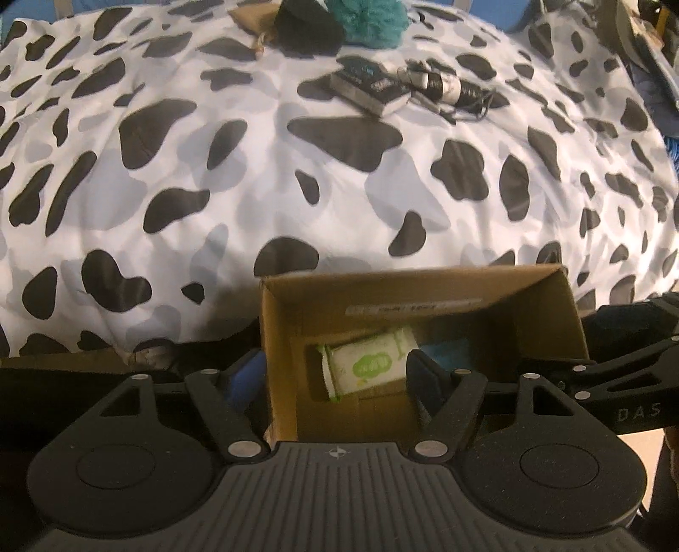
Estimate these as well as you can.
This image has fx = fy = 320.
I'm checking: the blue wipes pack seen at 446,350 further than 50 centimetres from the camera? Write 1 for yes and 0 for no.
0

Check whether the distance from the camera to the small dark book seen at 369,87 is below 51 centimetres. Write 1 for yes and 0 for no.
1

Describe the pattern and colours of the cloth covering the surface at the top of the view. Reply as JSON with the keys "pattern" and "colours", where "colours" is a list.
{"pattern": "irregular cow-like spots", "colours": ["white", "black", "grey"]}

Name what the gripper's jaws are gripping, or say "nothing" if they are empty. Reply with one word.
Nothing

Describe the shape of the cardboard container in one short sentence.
It is a rectangular box with an open top.

Who is nearer to the camera, the open cardboard box seen at 546,297 or the teal bath pouf seen at 369,18?
open cardboard box

What distance separates the green-and-white wipes pack seen at 369,365 from the camera? Measure in cm.
32

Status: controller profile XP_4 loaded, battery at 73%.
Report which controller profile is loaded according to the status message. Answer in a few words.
Profile XP_4

